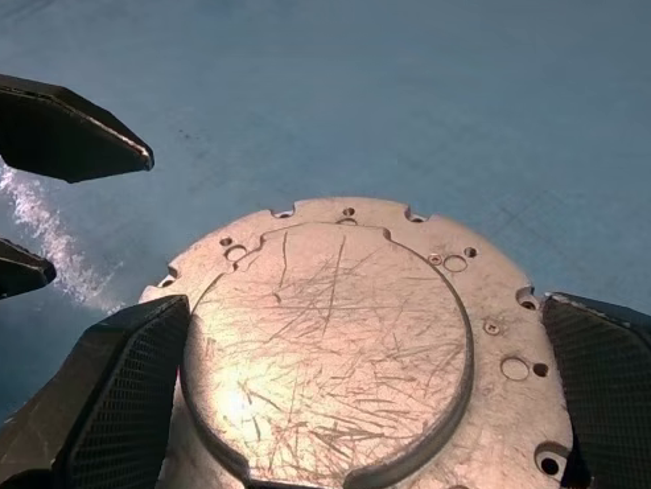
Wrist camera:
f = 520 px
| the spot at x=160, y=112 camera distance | 26.8 centimetres |
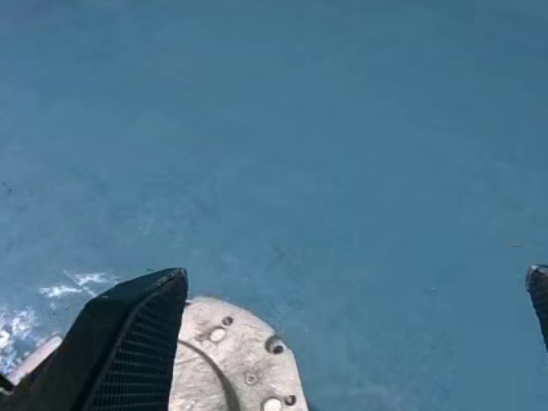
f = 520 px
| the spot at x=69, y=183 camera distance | 28.2 centimetres |
